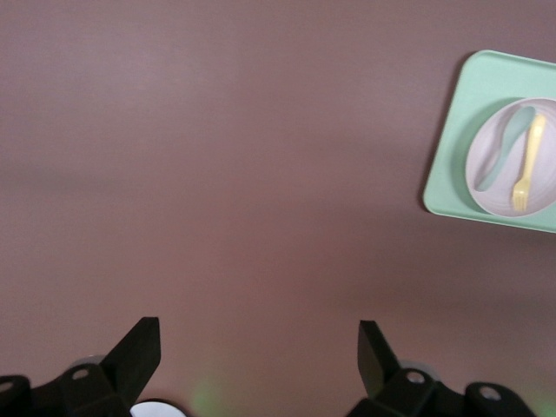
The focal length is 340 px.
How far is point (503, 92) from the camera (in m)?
0.53
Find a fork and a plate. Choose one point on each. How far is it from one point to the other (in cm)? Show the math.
Fork: at (519, 195), depth ≈ 57.1 cm
Plate: at (495, 200), depth ≈ 57.5 cm
Difference in the image plane ≈ 4.0 cm
Depth difference = 57.5 − 57.1 = 0.4 cm
Distance = √(difference in the image plane² + depth difference²) = √(4.0² + 0.4²) = 4.0 cm
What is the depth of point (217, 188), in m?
0.56
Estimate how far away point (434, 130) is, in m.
0.55
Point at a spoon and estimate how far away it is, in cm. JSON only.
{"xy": [519, 122], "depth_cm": 52.7}
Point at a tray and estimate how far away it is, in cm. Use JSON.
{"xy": [495, 78], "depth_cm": 52.6}
